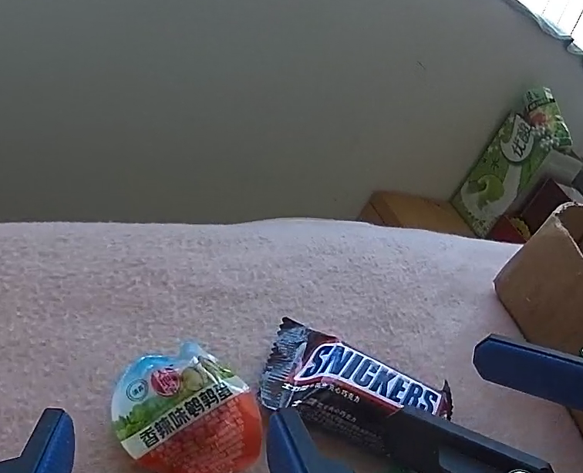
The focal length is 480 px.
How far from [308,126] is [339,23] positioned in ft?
0.54

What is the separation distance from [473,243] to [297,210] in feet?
1.70

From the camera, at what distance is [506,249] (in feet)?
1.03

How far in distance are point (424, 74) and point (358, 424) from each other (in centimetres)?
66.3

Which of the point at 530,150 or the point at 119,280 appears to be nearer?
the point at 119,280

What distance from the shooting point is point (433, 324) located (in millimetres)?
220

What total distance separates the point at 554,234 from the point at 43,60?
496mm

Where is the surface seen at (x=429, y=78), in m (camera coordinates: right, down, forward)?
(0.230, -0.251, 0.710)

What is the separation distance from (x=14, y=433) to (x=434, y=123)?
796mm

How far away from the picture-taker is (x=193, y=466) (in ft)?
0.39

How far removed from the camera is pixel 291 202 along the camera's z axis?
0.78 meters

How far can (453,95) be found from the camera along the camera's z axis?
755 mm

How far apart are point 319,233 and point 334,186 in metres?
0.57

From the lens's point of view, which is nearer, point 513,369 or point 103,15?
point 513,369

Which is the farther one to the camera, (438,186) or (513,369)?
(438,186)

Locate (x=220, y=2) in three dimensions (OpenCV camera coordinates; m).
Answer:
(-0.066, -0.270, 0.495)

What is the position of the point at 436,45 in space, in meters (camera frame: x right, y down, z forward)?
(0.235, -0.291, 0.667)

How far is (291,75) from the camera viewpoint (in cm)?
60.9

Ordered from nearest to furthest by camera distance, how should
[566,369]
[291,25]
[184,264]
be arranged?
[566,369]
[184,264]
[291,25]

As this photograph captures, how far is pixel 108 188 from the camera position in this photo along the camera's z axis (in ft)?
1.99

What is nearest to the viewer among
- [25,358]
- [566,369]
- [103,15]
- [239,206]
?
[25,358]

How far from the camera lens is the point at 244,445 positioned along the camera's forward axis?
12.2cm

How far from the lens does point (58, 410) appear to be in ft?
0.33
